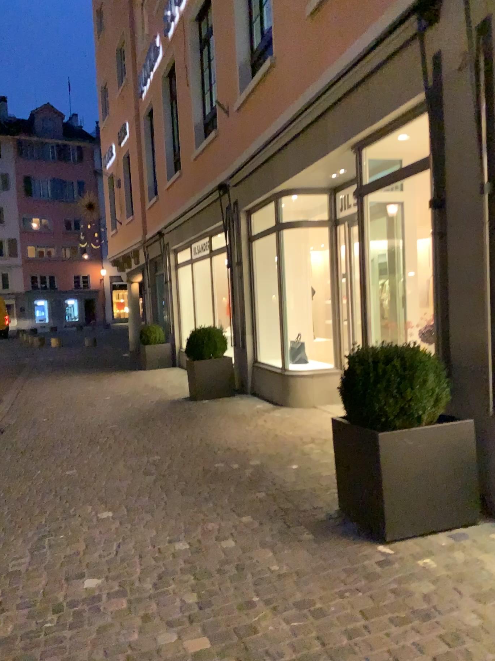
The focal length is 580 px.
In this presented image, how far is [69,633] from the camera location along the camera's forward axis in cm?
245

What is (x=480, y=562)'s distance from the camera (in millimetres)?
2755

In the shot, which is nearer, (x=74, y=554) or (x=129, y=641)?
(x=129, y=641)

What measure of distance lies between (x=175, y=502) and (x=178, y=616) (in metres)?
1.48

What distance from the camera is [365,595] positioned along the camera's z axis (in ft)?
8.35

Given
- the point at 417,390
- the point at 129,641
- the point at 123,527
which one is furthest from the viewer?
the point at 123,527

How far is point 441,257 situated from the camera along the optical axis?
361 cm

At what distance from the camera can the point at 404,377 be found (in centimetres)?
321

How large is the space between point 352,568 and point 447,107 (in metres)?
2.71

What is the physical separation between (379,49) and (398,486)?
3.16 m

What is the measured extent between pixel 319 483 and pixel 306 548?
3.35 ft

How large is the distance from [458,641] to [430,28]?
3461 millimetres

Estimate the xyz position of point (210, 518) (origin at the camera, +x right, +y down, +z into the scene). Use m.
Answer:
(-0.23, 1.18, 3.62)

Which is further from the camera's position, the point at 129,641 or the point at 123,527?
the point at 123,527

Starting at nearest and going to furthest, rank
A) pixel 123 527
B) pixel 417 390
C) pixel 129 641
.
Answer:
pixel 129 641, pixel 417 390, pixel 123 527

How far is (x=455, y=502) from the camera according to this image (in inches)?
126

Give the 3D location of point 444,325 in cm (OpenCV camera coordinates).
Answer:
(126, -3, 367)

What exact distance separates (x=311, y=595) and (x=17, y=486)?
3.01 m

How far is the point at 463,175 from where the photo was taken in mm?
3409

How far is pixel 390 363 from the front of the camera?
3234 mm

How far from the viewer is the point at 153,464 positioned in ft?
16.2

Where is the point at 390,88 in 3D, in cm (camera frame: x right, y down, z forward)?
(104, -176, 419)
